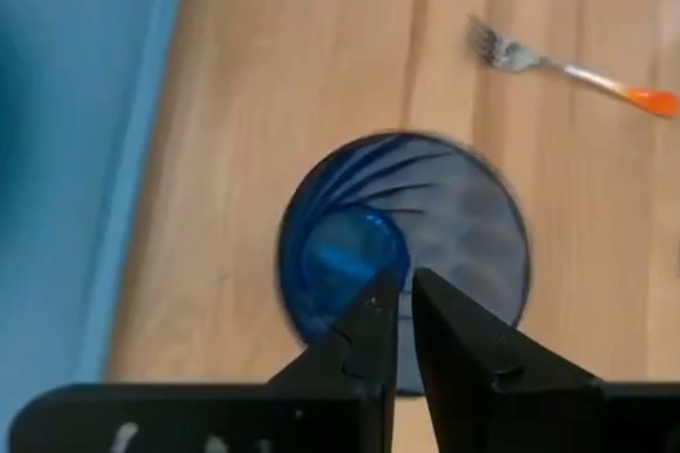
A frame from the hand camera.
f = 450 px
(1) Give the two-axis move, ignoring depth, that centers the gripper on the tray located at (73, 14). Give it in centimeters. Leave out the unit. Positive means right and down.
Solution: -16.9, -7.3
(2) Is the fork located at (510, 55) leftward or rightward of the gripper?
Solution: right
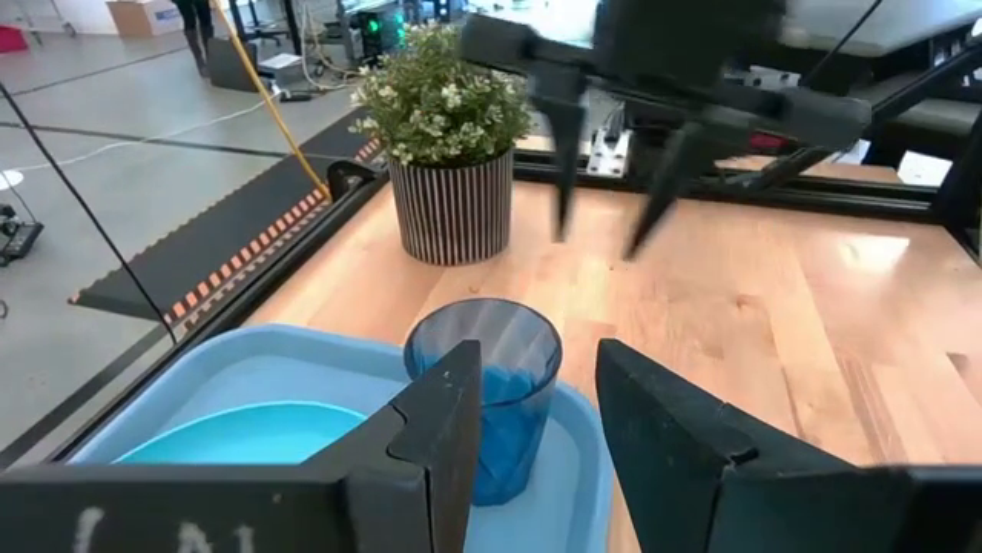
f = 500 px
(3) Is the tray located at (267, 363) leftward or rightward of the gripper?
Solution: left
